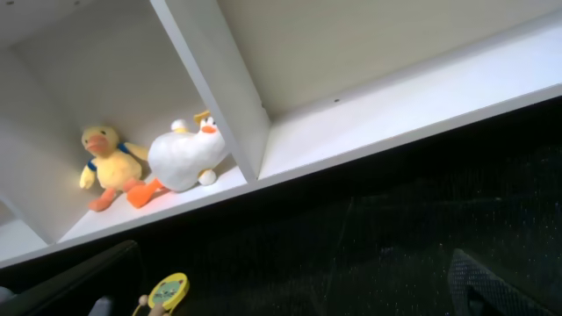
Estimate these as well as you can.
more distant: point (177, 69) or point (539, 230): point (177, 69)
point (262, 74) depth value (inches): 18.1
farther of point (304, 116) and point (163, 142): point (304, 116)
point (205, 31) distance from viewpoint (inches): 12.5
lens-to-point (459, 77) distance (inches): 13.4
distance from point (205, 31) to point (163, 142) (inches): 5.6
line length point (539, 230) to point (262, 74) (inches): 15.1
